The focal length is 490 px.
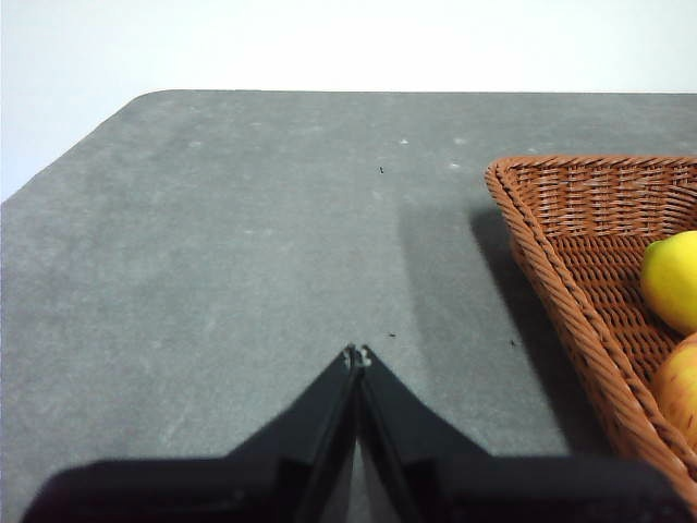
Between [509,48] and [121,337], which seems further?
[509,48]

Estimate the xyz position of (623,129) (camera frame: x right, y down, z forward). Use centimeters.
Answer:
(32.4, -16.2, 60.4)

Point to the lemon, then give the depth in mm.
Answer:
(673, 280), 273 mm

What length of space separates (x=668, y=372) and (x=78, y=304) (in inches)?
13.10

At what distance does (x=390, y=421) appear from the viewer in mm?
89

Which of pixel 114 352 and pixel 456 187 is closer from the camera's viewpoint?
pixel 114 352

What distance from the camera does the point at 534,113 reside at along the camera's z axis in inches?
25.53

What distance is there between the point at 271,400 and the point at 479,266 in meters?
0.183

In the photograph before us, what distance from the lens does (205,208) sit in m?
0.428

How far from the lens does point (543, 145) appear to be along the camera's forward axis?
1.829 feet

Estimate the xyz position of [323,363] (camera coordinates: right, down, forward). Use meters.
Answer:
(-0.019, 0.058, 0.282)

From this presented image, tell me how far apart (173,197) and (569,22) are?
57.5cm

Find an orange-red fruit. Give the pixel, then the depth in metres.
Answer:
(677, 387), 0.209 metres

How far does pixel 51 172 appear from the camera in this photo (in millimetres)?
484

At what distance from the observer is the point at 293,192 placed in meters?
0.456

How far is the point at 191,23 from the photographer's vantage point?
2.164ft

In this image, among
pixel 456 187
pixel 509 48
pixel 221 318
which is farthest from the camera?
pixel 509 48

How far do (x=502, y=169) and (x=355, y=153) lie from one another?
21.2cm

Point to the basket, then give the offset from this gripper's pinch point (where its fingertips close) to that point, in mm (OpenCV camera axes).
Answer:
(545, 272), offset (96, -21, 120)

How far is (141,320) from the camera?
0.308 m
